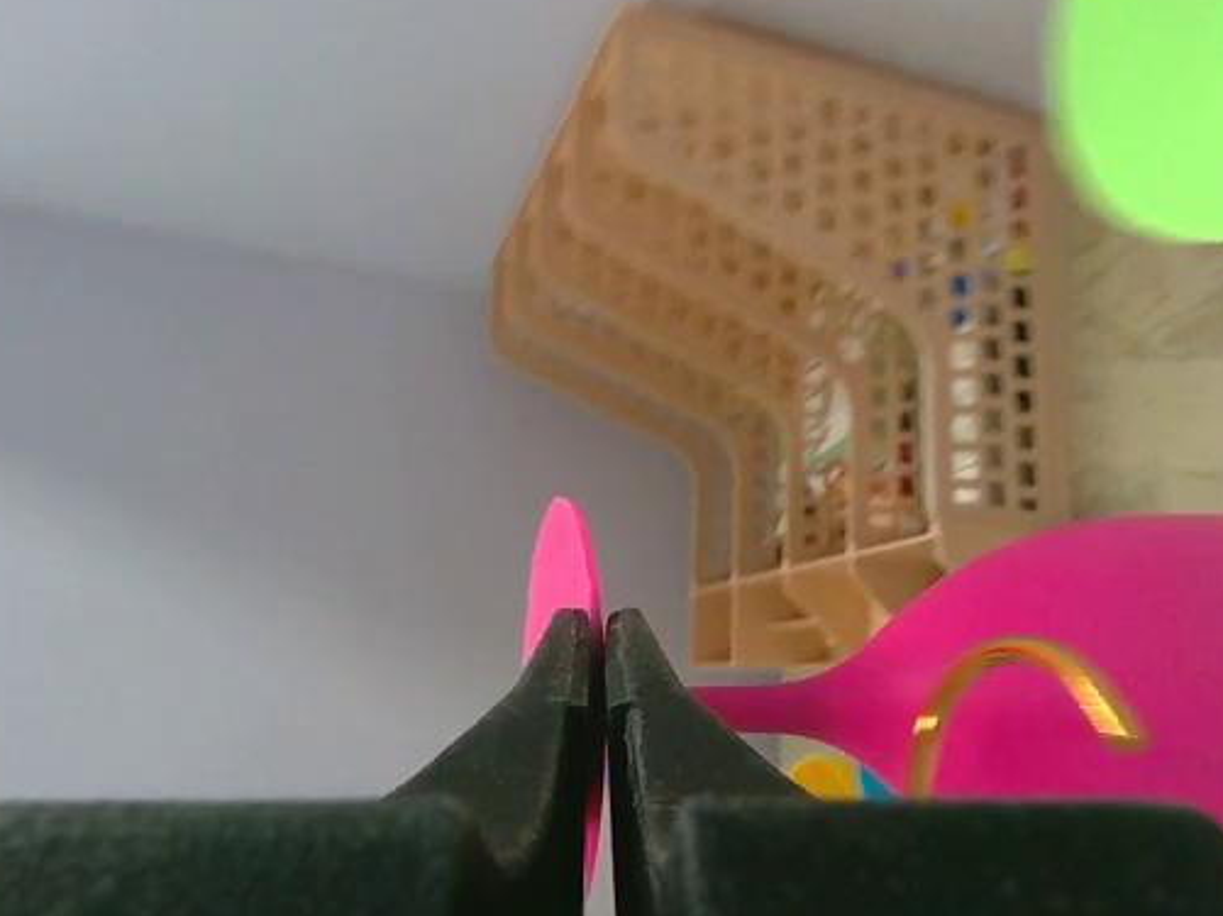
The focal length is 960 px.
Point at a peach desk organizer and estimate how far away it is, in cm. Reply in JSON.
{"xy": [799, 326], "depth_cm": 58.4}
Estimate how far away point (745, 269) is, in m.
0.582
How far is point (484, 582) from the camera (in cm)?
79.9
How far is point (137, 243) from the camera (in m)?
0.757
